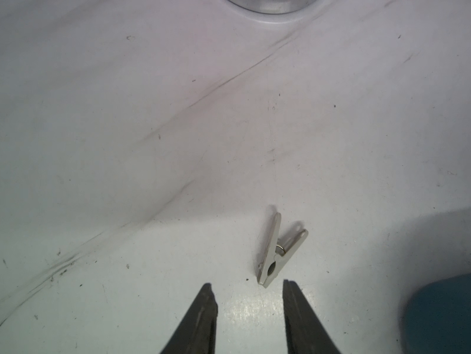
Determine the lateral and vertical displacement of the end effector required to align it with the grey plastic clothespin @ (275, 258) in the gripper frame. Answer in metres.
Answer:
Right: 0.027 m / down: 0.041 m.
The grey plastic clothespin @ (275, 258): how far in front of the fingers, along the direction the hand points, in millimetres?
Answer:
Approximately 54 mm.
